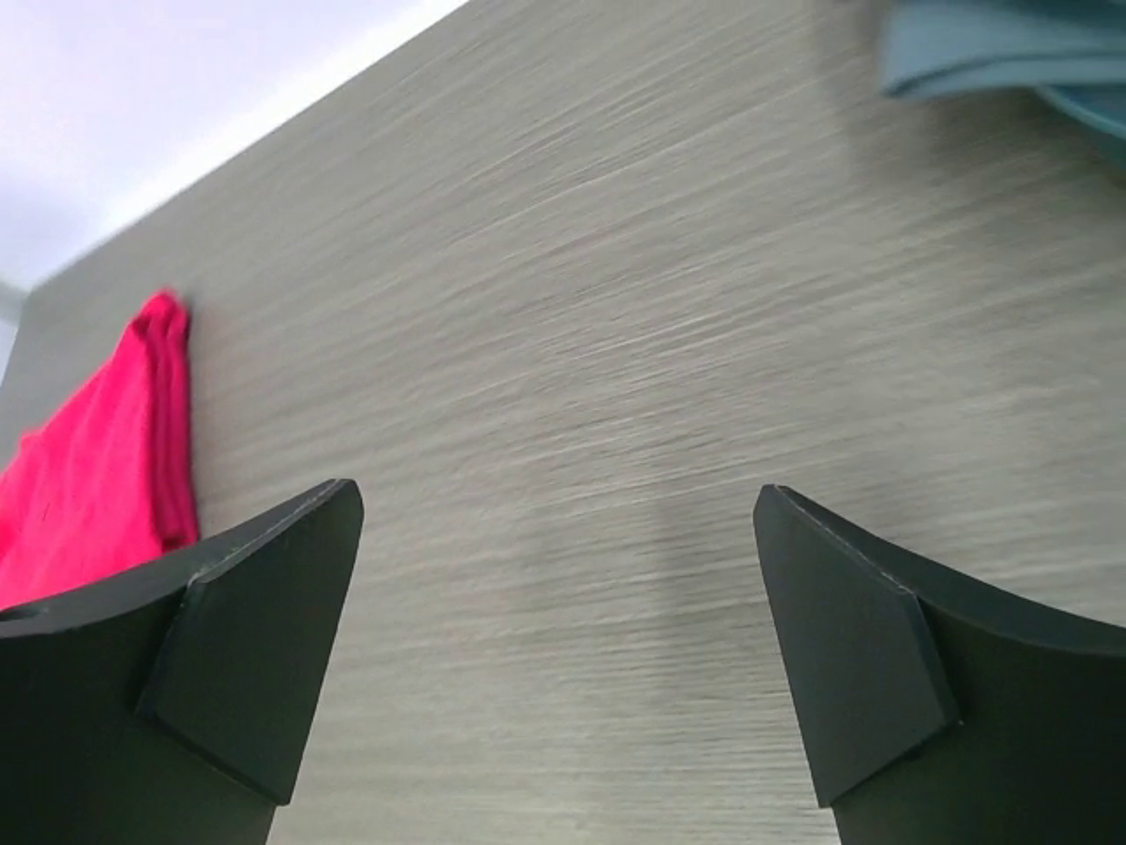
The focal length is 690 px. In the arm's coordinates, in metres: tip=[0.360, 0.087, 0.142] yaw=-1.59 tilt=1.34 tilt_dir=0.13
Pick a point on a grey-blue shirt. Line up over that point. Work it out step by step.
Grey-blue shirt: at (1003, 53)
Where the gripper would land: (744, 595)
Gap right in the image ≈ 0.109 m
Gap up in the image ≈ 0.107 m
Image right, in the arm's axes = (cos(yaw), sin(yaw)) = (cos(-1.59), sin(-1.59)) = (-0.019, -1.000)
Image up, in the arm's axes = (-sin(yaw), cos(yaw)) = (1.000, -0.019)
Move = gap right · image right + gap up · image up = 0.109 · (-0.019, -1.000) + 0.107 · (1.000, -0.019) = (0.105, -0.111) m
New position = tip + move = (0.360, 0.087) + (0.105, -0.111) = (0.465, -0.024) m
Distance to move = √(0.105² + (-0.111)²) = 0.153 m
Lined up before moving (within 0.02 m)? 0.153 ≥ 0.02, so no
